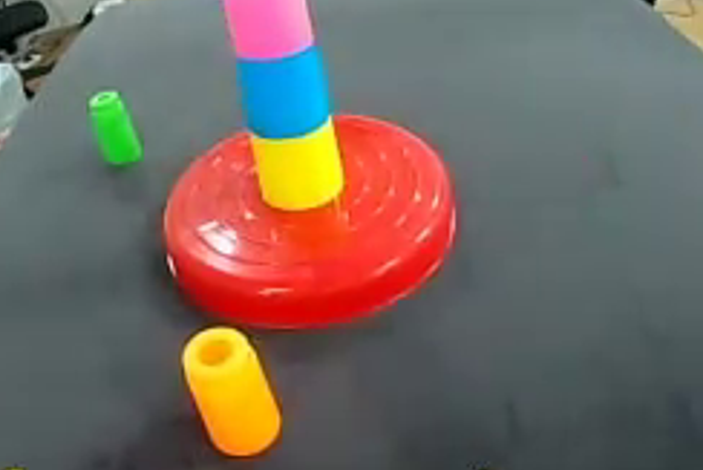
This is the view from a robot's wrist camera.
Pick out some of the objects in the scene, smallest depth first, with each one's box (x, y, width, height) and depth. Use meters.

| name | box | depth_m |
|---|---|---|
| orange plastic cup | [182, 329, 100, 127] | 0.233 |
| red round base | [164, 115, 291, 214] | 0.322 |

